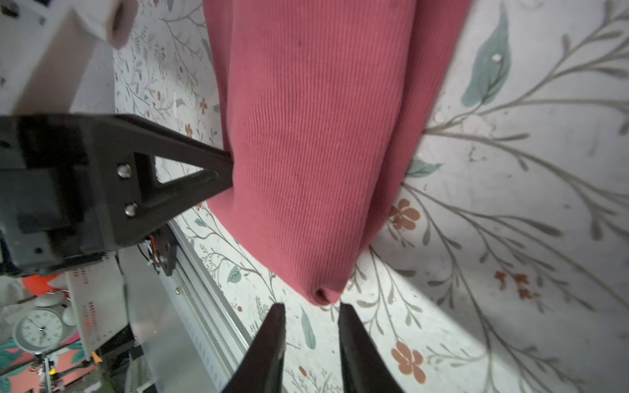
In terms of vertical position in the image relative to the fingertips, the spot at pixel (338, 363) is further down.
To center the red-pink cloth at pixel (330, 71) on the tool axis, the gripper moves 9 mm to the right and 88 mm up.
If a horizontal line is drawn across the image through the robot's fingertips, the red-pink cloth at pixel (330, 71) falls above it.
